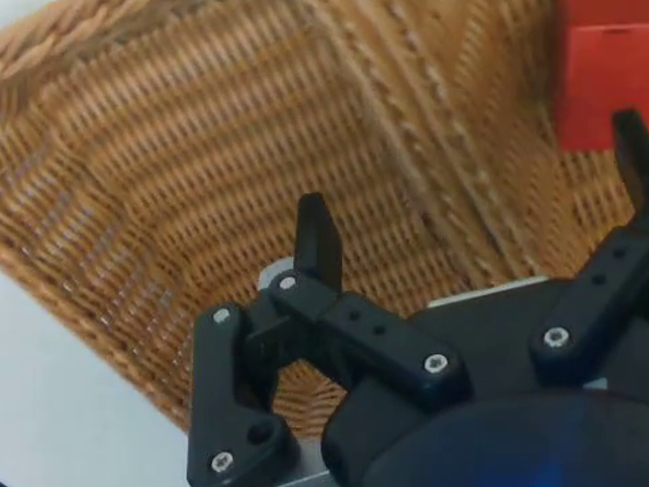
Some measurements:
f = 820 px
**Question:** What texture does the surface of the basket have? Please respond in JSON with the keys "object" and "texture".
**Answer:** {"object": "basket", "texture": "woven"}

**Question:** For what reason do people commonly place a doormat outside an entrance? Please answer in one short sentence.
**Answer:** A doormat allows people to wipe dirt and moisture from their shoes before entering.

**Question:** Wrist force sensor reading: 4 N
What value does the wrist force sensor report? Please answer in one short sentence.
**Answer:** The wrist force sensor reports 4 N.

**Question:** What's the depth to the red cube at 634,49 (centimeters)?
**Answer:** Roughly 27.4 centimeters

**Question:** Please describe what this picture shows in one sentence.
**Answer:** A black robotic gripper is positioned above a brown woven wicker basket, with a red block-like object at the upper right and a pale surface beneath the basket.

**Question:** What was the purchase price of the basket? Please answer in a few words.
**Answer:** Cannot be determined from the photo.

